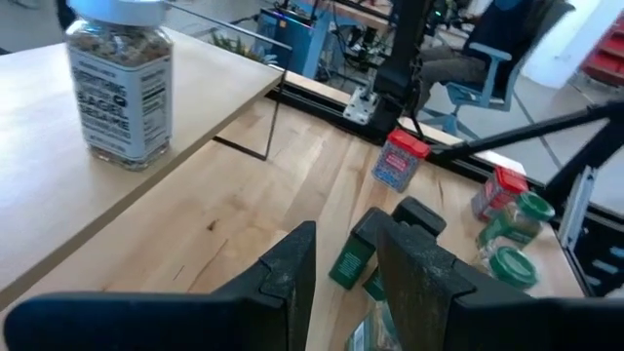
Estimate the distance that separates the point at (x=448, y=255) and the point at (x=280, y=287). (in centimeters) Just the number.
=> 4.1
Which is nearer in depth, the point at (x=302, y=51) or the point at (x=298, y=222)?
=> point at (x=298, y=222)
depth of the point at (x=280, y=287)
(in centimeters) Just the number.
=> 6.1
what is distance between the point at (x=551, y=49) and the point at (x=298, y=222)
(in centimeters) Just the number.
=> 537.6
